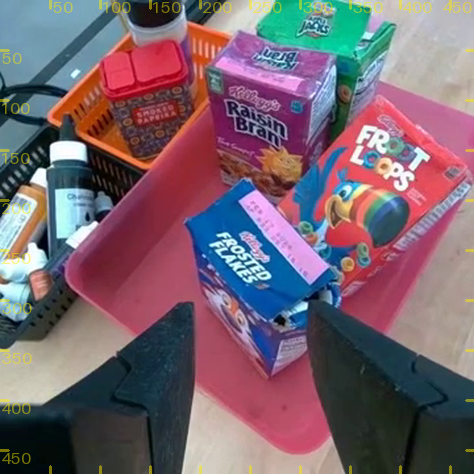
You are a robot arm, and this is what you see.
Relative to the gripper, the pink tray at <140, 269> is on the left.
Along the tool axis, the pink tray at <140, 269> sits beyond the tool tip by 0.211m.
